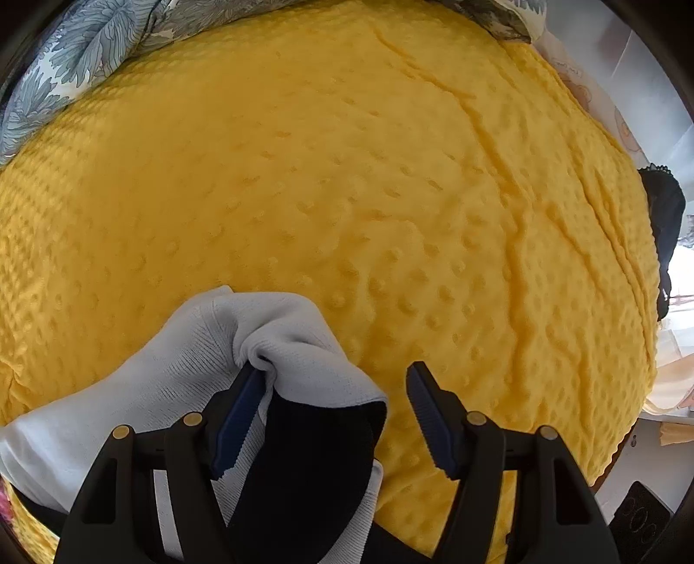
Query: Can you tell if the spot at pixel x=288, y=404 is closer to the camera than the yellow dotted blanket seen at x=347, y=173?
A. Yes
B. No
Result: A
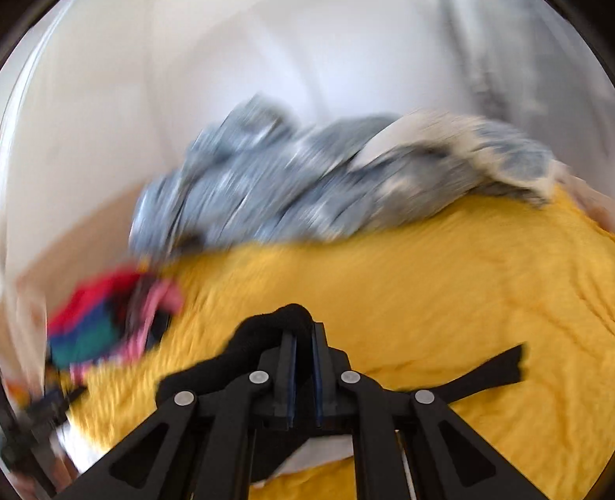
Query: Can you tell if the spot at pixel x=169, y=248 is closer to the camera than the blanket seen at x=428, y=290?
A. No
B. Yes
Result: A
